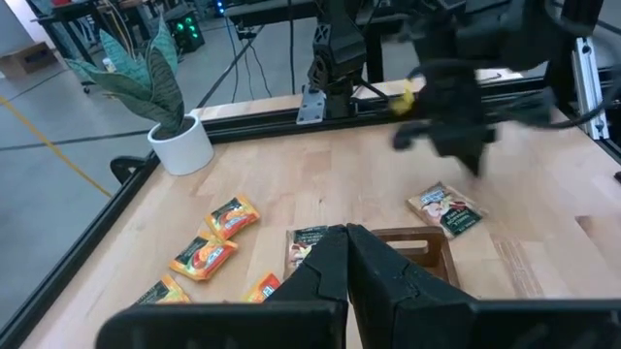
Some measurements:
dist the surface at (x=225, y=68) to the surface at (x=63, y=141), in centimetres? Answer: About 180.2 cm.
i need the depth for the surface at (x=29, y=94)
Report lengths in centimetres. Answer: About 438.5 cm.
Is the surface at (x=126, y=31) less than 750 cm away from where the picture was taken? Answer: Yes.
